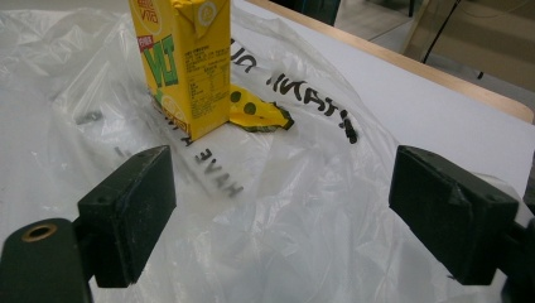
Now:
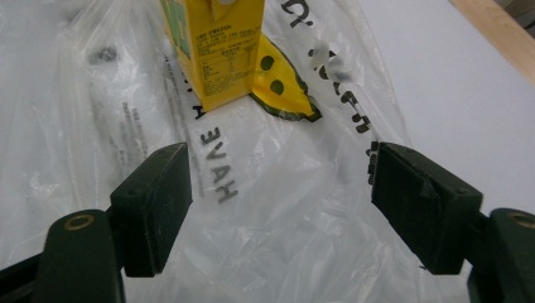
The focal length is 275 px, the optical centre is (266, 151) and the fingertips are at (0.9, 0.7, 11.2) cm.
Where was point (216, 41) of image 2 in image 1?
[199, 58]
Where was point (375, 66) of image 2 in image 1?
[326, 69]
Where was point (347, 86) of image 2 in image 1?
[306, 86]
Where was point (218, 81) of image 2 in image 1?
[203, 101]
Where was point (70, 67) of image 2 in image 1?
[62, 125]
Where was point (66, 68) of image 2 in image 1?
[57, 127]
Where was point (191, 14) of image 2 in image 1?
[180, 33]
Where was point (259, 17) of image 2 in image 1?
[227, 38]
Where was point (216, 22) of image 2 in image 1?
[198, 41]
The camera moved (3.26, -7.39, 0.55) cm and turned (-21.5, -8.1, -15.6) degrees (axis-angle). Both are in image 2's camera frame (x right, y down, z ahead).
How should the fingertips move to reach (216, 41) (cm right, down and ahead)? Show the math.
In image 1: (199, 58)
Lens distortion: small
Without the rotation = (199, 58) rotated by (21.5, 8.1, 15.6) degrees = (277, -90)
Shift in y = -90 - 41 = -131 px
Pixels from centre = -90 - 151 = -241 px
Depth = (focal length * move down - pixels from centre * move ahead) / shift = (275 * (-7.39) - (-241) * 0.55) / (-131) = (-2032.25 - (-132.55)) / (-131) = -1899.7 / (-131) = 14.5 cm
Right of the camera = (x - centre x) * depth / focal length = (216 - 266) * 14.5 / 275 = -2.6 cm
Down from the camera = (y - centre y) * depth / focal length = (41 - 151) * 14.5 / 275 = -5.8 cm
Offset = (right, down, depth) - fingertips = (-2.6, -5.8, 14.5) - (0.9, 0.7, 11.2) = (-3.5, -6.5, 3.3) cm
Between the fingers? no
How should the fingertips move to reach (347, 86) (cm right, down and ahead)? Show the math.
In image 1: (306, 86)
Lens distortion: small
Without the rotation = (306, 86) rotated by (21.5, 8.1, 15.6) degrees = (394, -21)
Shift in y = -21 - 86 = -107 px
Pixels from centre = -21 - 151 = -172 px
Depth = (focal length * move down - pixels from centre * move ahead) / shift = (275 * (-7.39) - (-172) * 0.55) / (-107) = (-2032.25 - (-94.6)) / (-107) = -1937.65 / (-107) = 18.1 cm
Right of the camera = (x - centre x) * depth / focal length = (347 - 266) * 18.1 / 275 = 5.3 cm
Down from the camera = (y - centre y) * depth / focal length = (86 - 151) * 18.1 / 275 = -4.3 cm
Offset = (right, down, depth) - fingertips = (5.3, -4.3, 18.1) - (0.9, 0.7, 11.2) = (4.4, -5.0, 6.9) cm
Between the fingers? no
